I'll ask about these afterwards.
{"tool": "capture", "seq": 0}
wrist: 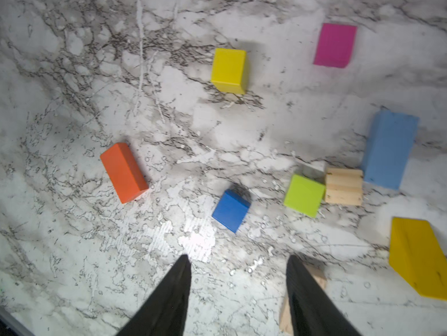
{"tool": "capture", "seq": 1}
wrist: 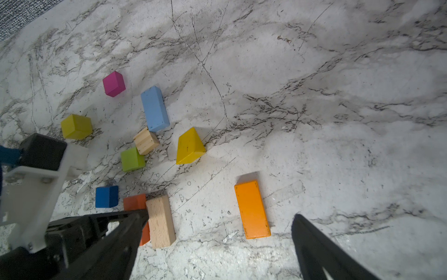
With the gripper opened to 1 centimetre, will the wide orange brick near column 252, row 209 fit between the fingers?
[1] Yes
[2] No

2

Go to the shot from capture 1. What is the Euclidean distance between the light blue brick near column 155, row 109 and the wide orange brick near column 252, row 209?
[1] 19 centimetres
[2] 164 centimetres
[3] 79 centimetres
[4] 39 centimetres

1

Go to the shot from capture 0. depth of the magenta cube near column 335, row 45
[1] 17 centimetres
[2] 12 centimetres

1

